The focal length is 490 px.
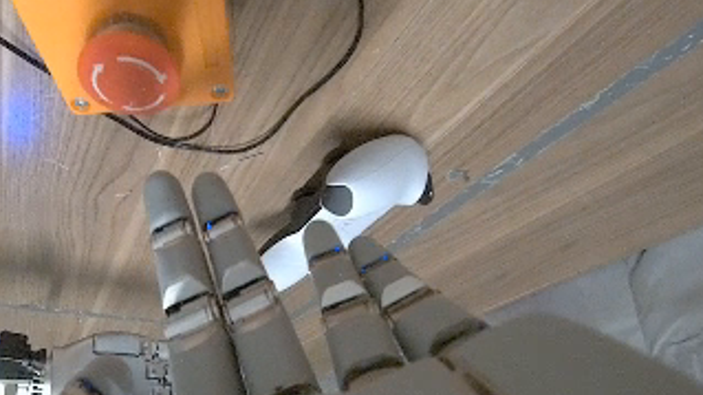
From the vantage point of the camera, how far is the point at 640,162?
45.9cm

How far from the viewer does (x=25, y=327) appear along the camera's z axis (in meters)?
0.604

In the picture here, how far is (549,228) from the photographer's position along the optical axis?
0.537 m

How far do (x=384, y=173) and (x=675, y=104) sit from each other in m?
0.205

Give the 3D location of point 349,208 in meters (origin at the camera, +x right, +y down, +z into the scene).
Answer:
(-0.003, 0.007, 0.304)

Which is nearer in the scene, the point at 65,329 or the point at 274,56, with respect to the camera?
the point at 274,56

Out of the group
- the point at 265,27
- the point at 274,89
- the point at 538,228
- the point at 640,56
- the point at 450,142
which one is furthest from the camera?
the point at 538,228

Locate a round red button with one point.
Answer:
(131, 71)

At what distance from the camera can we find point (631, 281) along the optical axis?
610mm

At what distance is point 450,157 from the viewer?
0.413 metres

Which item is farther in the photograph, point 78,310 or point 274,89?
point 78,310

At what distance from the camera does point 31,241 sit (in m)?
0.422

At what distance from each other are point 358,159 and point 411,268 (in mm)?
277

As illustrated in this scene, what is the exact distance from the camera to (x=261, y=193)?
41.1 cm

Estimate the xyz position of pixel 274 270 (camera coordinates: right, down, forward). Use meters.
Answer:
(-0.063, 0.054, 0.396)

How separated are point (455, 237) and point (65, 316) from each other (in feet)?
1.646

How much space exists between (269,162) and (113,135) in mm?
117

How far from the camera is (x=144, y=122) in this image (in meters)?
0.321
